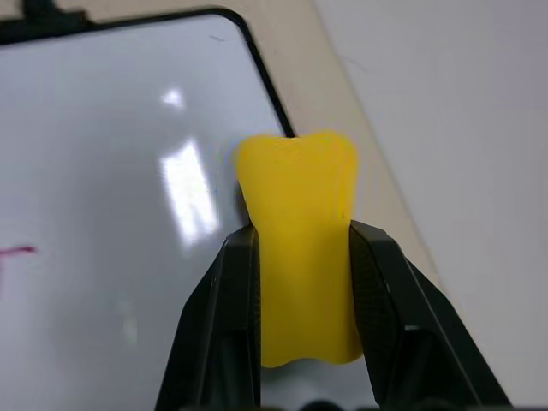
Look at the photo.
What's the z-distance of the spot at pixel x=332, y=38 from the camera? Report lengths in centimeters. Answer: 14.7 cm
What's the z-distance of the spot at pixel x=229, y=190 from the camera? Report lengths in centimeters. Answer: 11.5 cm
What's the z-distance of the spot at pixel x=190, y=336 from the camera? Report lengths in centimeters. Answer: 6.2 cm
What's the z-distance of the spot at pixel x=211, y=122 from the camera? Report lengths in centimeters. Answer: 11.8 cm
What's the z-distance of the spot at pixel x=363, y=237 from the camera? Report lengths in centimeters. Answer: 8.4 cm
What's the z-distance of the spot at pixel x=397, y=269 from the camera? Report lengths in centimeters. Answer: 7.2 cm
